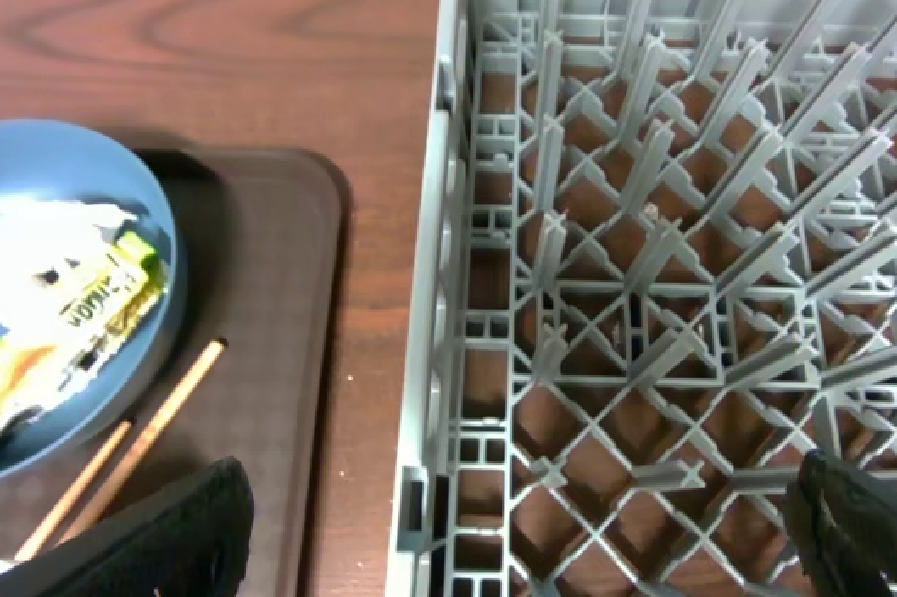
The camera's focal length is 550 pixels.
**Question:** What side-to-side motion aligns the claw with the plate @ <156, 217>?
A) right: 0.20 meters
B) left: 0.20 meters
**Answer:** B)

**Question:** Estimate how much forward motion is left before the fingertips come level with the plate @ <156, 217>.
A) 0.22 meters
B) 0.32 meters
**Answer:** A)

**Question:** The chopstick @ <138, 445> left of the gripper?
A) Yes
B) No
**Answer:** A)

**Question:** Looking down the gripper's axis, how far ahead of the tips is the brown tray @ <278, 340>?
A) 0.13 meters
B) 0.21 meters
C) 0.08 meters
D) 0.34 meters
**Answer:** B)

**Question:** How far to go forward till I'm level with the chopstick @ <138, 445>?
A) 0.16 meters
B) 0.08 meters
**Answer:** A)

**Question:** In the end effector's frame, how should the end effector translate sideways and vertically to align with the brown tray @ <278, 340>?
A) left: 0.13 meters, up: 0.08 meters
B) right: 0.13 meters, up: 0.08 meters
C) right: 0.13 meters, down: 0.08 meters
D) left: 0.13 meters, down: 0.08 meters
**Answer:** D)

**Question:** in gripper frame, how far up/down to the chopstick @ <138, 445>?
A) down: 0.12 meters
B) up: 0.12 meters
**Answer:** A)

